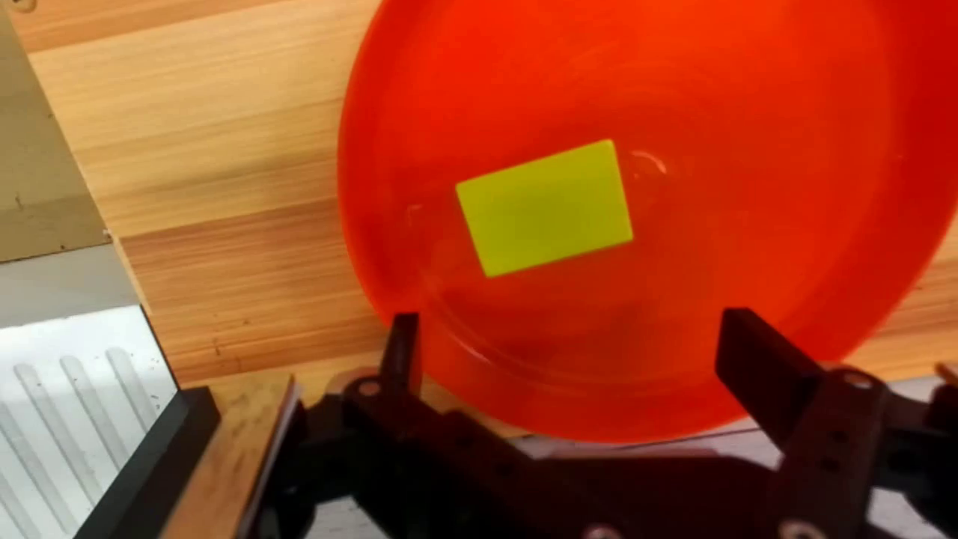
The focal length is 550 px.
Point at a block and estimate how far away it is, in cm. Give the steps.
Position in the image: (545, 208)
Opposite edges: (469, 231), (623, 189)
Apparent span = √((623 - 469)² + (231 - 189)²) = 160 px
Actual span ≈ 4.2 cm
Distance = focal length · actual span / apparent span = 550 · 4.2 / 160 = 14.4 cm
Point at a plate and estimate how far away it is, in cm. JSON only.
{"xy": [733, 188], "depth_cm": 18.3}
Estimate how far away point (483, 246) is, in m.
0.15
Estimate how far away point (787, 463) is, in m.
0.09
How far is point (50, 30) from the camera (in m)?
0.17
